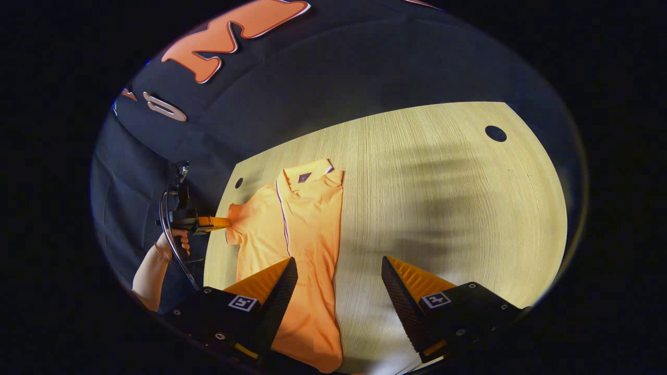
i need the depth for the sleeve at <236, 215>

472 millimetres

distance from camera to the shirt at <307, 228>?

316 millimetres

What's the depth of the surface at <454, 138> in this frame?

259 millimetres

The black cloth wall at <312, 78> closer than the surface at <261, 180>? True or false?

true

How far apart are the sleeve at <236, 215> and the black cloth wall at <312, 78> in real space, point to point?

496 millimetres

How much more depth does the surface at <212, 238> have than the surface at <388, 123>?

174 millimetres

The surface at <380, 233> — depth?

255 millimetres

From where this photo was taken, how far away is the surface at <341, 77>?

283 millimetres

